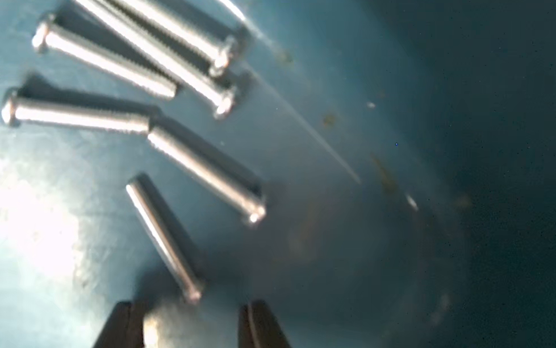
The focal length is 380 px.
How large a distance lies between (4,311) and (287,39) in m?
0.097

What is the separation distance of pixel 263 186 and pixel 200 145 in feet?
0.062

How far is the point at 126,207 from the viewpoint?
0.306 ft

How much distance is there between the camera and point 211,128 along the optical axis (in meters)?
0.092

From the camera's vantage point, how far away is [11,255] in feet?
0.297

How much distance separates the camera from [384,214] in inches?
4.27

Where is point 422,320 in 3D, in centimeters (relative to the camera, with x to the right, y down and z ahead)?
(3.5, 3.3, 11.4)

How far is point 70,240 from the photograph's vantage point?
0.093m

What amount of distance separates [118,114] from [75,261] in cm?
3.8

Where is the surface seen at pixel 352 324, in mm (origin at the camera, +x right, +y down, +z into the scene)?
(18, 37, 117)

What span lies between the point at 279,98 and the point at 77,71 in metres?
0.049

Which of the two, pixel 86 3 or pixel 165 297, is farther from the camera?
pixel 165 297

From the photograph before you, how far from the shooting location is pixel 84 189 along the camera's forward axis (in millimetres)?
89

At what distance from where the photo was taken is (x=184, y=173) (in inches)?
3.70

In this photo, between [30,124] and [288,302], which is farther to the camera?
[288,302]

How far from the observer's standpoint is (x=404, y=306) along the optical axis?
11.6 centimetres

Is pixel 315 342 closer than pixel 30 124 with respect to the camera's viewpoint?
No

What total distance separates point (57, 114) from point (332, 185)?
0.070m

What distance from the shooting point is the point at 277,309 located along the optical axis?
11.1cm

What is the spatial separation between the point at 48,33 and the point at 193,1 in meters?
0.034

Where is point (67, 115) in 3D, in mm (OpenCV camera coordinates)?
(-50, -12, 82)
